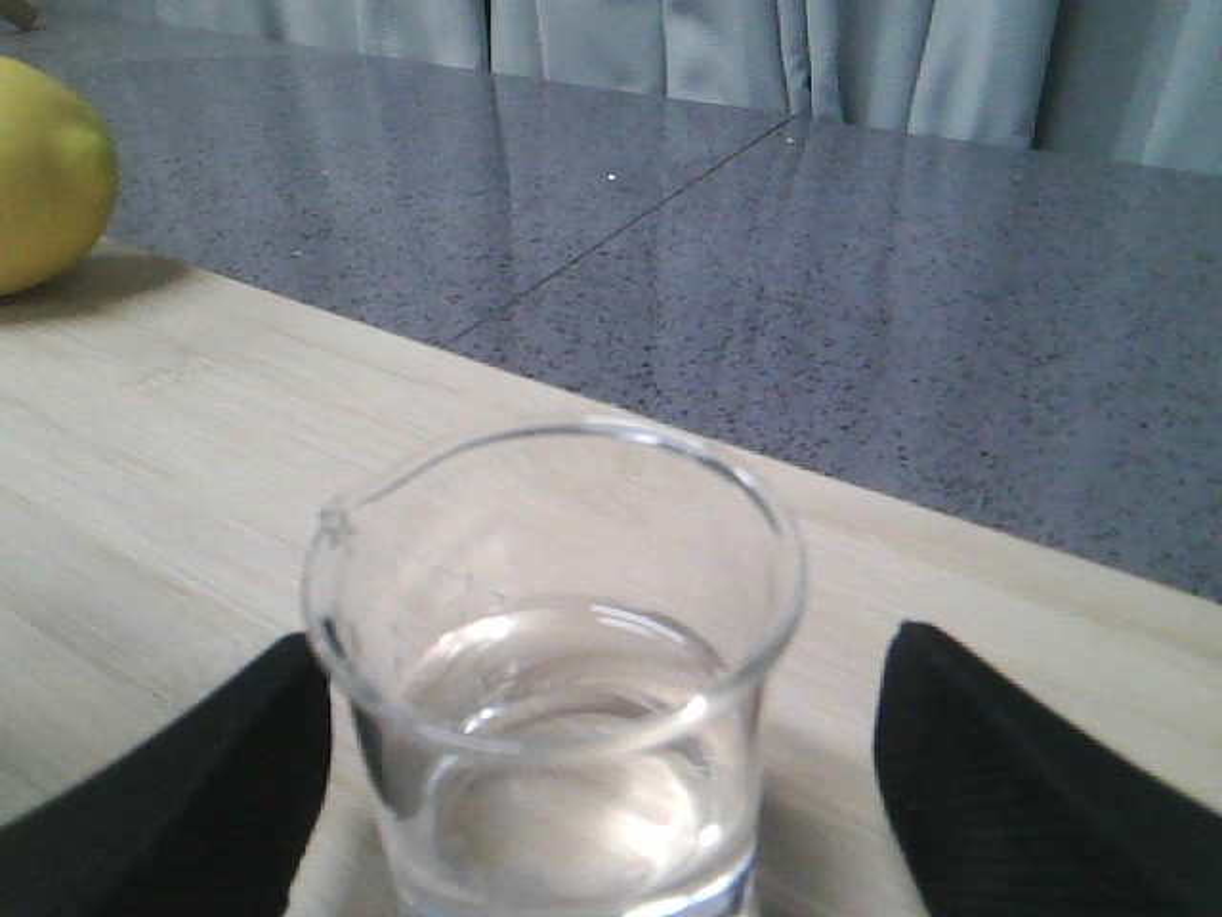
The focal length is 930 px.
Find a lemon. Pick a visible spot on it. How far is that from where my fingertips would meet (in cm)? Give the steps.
Where the fingertips would meet: pixel (623, 692), depth: about 11.7 cm
Lemon: pixel (48, 172), depth: about 24.5 cm
Ahead = object depth - fingertip depth = 24.5 - 11.7 = 12.8 cm
Right of the fingertips: about -14.8 cm
Down from the fingertips: about -10.0 cm
Straight-line distance = sqrt(ahead^2 + right^2 + down^2) = sqrt(12.8^2 + (-14.8)^2 + (-10.0)^2) = 22.0 cm
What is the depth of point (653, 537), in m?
0.112
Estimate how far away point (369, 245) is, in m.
0.355
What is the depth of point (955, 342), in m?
0.289
